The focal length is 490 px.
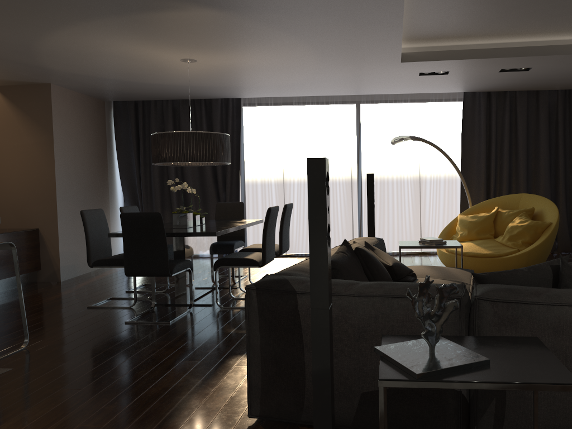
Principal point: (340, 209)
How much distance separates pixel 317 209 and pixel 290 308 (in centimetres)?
66

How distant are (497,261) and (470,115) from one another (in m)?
2.97

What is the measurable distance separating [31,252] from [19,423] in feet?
14.2

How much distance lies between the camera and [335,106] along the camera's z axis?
7.82m

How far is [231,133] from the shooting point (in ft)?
25.3

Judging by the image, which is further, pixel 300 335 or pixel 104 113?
pixel 104 113

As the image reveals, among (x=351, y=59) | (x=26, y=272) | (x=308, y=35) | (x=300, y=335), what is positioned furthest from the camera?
(x=26, y=272)

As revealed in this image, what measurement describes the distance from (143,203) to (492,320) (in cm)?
679

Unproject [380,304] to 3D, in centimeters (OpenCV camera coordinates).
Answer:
(18, 42, 220)

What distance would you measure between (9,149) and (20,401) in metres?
4.65

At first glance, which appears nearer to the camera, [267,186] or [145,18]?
[145,18]

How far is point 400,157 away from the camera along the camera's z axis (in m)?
7.86

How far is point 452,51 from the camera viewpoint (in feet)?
17.6

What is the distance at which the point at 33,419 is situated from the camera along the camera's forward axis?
2.51m

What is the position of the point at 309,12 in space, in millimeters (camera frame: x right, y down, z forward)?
(-237, -1525, 3804)

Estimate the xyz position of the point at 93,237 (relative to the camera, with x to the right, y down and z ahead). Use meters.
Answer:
(-2.46, 0.28, 4.91)

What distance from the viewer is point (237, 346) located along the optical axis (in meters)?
3.59

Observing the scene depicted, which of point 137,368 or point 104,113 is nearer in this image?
point 137,368

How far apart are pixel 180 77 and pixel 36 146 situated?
207cm

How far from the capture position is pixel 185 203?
307 inches

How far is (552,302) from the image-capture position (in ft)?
6.62

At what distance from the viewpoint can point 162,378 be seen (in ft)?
9.89

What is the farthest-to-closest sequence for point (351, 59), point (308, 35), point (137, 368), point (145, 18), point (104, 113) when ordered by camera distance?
point (104, 113)
point (351, 59)
point (308, 35)
point (145, 18)
point (137, 368)
